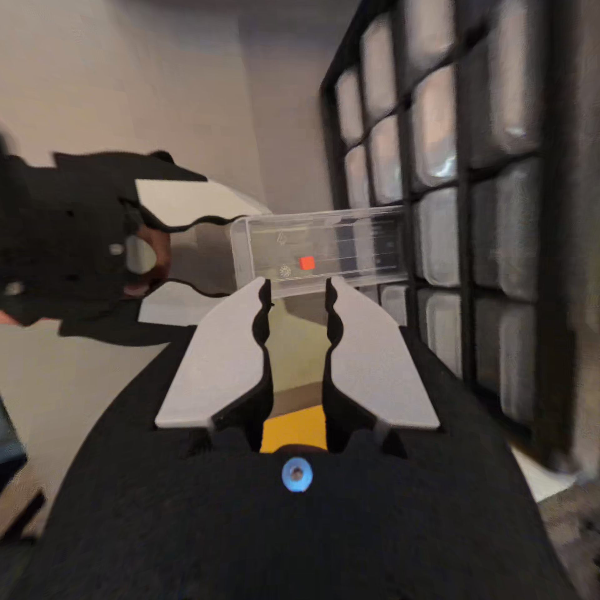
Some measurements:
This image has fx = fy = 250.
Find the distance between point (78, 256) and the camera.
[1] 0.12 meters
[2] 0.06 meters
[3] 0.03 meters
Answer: [1] 0.12 meters
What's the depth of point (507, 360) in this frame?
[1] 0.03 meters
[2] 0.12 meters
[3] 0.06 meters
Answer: [2] 0.12 meters
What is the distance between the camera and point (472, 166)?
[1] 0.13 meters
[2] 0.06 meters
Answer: [1] 0.13 meters
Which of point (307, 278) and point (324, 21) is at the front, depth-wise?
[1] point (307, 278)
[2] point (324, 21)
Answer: [1] point (307, 278)
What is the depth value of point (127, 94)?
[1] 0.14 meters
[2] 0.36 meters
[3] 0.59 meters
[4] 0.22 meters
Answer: [4] 0.22 meters
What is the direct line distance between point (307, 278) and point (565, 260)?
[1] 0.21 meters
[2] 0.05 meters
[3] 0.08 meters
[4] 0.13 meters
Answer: [4] 0.13 meters
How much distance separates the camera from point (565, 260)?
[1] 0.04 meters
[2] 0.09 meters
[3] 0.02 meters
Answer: [2] 0.09 meters
